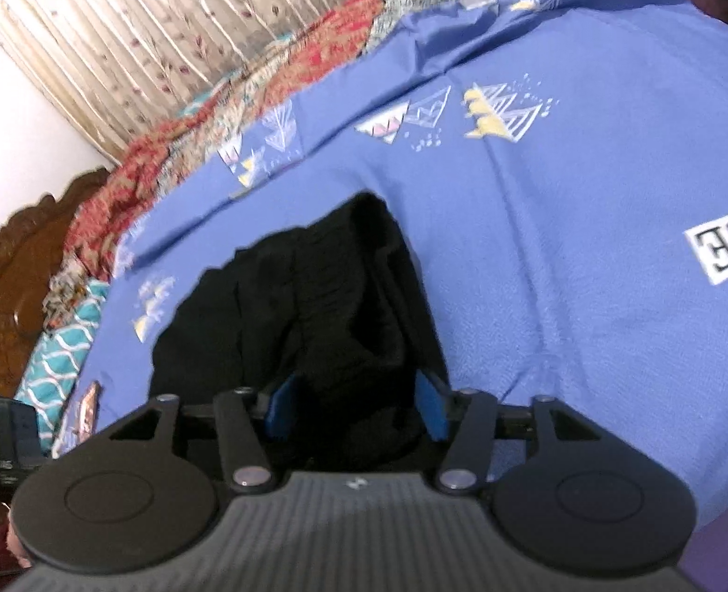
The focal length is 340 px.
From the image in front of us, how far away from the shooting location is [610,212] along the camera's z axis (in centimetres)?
16.4

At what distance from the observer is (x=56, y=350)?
0.678m

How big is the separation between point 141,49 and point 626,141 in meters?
1.659

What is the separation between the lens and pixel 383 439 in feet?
0.398

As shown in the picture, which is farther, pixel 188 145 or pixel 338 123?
pixel 188 145

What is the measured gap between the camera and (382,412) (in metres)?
0.126

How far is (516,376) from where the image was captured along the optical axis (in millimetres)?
155

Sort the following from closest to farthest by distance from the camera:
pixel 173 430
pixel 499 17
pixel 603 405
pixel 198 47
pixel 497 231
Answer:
pixel 173 430
pixel 603 405
pixel 497 231
pixel 499 17
pixel 198 47

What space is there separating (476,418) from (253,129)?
0.683 meters

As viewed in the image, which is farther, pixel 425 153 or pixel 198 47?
pixel 198 47

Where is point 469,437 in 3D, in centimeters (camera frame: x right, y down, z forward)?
(2.3, 3.1, 7.0)

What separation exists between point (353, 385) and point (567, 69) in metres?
0.379

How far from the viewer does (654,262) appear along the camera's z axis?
134 millimetres

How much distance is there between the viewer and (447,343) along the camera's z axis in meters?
0.188

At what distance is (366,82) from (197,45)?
3.523ft

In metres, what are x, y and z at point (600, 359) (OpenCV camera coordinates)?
(0.107, 0.029, 0.130)

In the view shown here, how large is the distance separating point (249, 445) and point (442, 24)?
0.587 meters

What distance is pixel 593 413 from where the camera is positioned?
0.120 m

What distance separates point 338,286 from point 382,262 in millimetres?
25

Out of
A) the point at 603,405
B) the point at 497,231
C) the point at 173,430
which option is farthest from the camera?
the point at 497,231

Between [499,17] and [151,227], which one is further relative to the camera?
[151,227]

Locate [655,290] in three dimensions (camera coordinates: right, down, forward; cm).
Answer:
(14.3, -0.2, 12.7)

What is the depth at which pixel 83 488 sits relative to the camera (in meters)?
0.041
